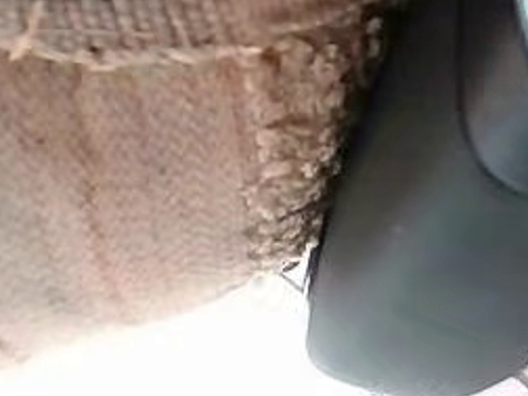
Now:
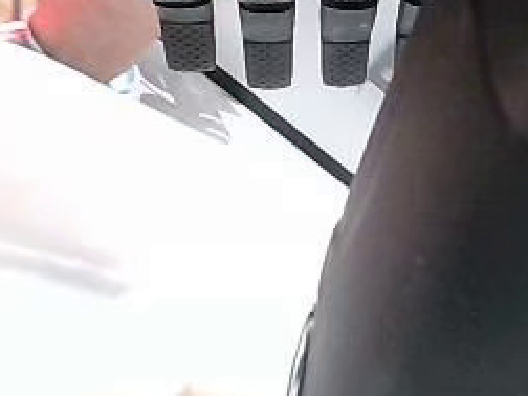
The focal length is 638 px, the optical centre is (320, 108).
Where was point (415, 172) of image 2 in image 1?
on the gripper
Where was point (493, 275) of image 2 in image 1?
on the gripper
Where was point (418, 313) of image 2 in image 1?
on the gripper
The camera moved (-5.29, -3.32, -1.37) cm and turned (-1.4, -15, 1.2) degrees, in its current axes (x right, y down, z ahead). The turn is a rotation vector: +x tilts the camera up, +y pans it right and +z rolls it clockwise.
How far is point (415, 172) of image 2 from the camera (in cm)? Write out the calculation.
Same point in image 1: it moves with the camera, so can't triangulate
Estimated depth ≈ 6.7 cm
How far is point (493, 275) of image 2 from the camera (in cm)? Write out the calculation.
Same point in image 1: it moves with the camera, so can't triangulate
Estimated depth ≈ 6.5 cm
